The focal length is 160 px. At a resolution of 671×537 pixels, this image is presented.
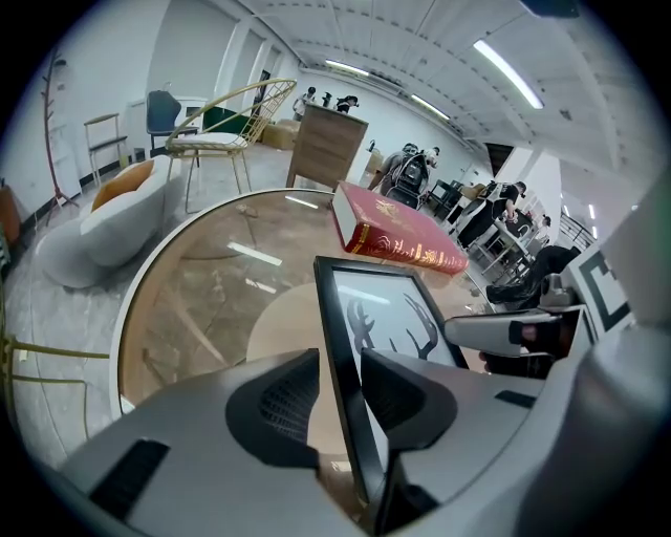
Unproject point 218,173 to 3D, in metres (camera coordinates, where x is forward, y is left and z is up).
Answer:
(1.216, 1.206, 0.985)

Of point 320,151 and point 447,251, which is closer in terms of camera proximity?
point 447,251

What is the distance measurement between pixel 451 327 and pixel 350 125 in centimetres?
130.9

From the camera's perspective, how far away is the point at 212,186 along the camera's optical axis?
3.364 feet

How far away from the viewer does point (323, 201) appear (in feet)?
1.090

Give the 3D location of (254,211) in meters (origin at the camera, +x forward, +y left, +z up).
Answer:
(0.242, 0.143, 0.102)

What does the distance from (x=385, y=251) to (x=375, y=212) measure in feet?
0.222

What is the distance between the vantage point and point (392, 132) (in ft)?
12.795

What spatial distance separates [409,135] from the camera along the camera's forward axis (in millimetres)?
3824

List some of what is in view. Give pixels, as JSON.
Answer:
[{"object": "pale round mat", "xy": [282, 329]}, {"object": "gold wire chair", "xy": [226, 114]}, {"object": "grey sofa", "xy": [94, 227]}, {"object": "glass table", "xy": [189, 305]}]

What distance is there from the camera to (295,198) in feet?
0.982

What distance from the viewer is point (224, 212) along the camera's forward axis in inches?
7.80

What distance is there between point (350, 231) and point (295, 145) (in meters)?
1.260

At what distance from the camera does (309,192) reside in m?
0.319

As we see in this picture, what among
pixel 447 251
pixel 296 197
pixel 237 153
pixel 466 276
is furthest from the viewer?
pixel 237 153

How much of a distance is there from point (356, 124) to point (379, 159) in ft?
13.578

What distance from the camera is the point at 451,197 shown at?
316.9 cm

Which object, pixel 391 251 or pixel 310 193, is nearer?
pixel 391 251
